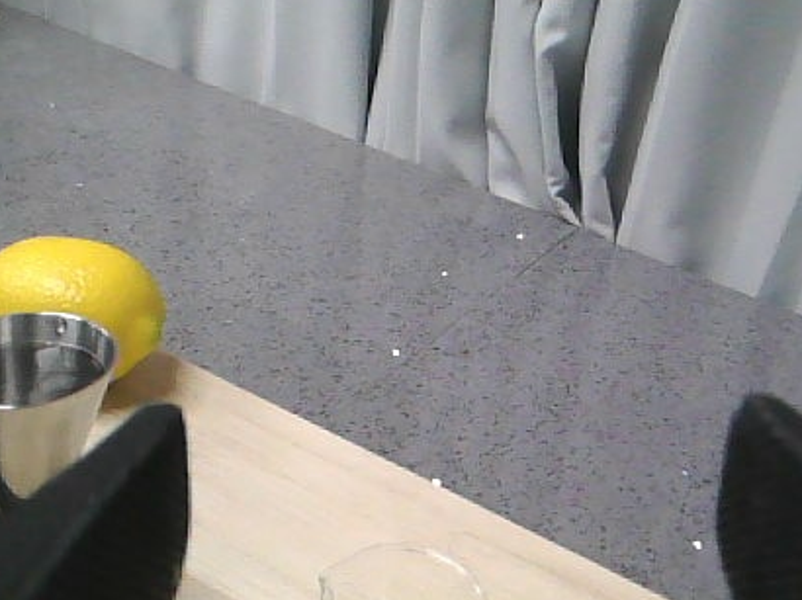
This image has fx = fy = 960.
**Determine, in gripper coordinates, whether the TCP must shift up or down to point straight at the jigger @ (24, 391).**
Down

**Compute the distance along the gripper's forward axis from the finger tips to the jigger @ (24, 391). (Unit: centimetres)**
14.3 centimetres

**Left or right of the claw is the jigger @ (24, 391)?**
Left

